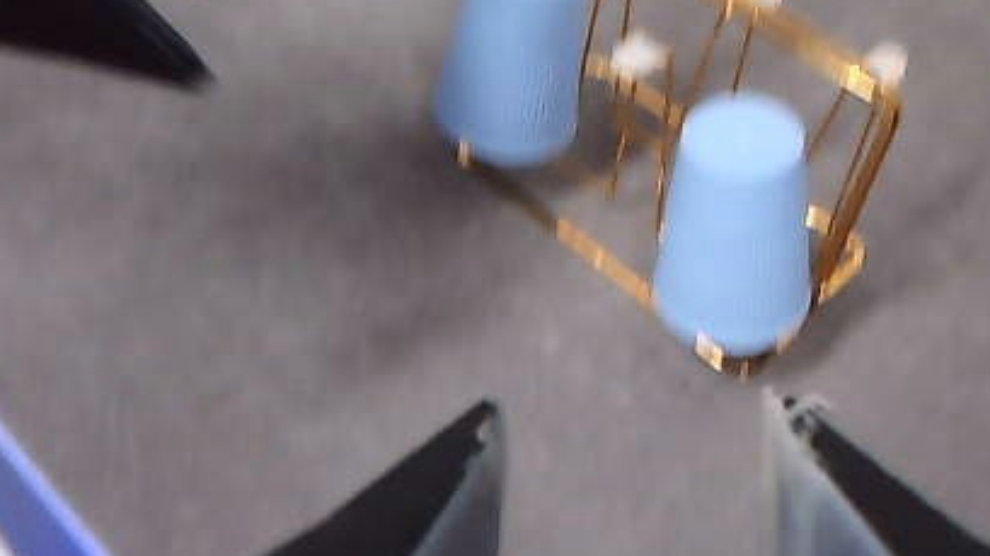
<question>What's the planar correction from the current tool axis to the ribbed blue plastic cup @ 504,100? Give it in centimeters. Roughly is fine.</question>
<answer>8 centimeters left and 7 centimeters down</answer>
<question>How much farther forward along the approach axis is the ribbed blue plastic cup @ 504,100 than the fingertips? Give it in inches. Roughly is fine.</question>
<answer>~16 inches</answer>
